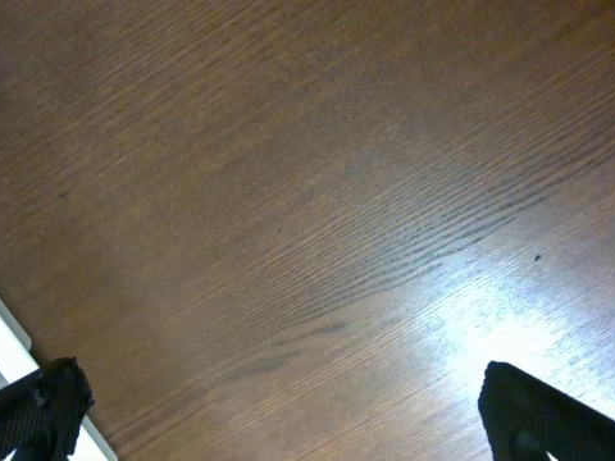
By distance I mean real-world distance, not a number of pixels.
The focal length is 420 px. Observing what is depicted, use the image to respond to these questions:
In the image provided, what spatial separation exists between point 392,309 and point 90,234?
0.665 feet

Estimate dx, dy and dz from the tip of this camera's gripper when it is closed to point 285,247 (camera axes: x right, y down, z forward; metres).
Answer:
(-0.008, -0.023, 0.173)

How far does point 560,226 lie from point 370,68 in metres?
0.167

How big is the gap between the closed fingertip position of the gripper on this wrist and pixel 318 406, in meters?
0.220

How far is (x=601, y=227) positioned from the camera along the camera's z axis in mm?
295

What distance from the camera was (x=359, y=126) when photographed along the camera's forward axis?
0.259 m

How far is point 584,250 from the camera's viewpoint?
0.975ft

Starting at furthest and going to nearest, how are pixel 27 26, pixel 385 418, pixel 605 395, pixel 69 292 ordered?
pixel 605 395 → pixel 385 418 → pixel 69 292 → pixel 27 26

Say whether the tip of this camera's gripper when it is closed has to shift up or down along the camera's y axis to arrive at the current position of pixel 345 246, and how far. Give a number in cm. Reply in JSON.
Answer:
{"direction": "up", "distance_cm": 2.4}

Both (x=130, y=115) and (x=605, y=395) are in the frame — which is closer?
(x=130, y=115)

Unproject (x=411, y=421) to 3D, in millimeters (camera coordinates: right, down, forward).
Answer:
(75, 139, 307)

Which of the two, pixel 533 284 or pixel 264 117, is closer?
pixel 264 117

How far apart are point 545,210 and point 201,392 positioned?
10.34 inches

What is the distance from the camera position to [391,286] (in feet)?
0.930

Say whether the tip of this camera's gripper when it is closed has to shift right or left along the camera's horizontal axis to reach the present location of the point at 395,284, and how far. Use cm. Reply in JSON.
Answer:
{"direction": "right", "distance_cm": 6.5}

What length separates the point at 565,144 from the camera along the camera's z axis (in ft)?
0.917

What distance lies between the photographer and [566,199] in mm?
287

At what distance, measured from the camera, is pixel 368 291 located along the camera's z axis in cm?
28.2

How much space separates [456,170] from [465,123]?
1.17 inches

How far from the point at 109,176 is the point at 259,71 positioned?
4.34 inches

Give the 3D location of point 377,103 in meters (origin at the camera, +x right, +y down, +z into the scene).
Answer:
(0.042, -0.078, 0.257)

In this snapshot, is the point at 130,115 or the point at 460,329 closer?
the point at 130,115

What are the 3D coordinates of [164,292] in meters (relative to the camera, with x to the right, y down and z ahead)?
(-0.093, 0.040, 0.263)

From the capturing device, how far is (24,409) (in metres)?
0.070

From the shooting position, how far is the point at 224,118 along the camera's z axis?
0.247m

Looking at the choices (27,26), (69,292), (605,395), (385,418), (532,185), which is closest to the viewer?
(27,26)
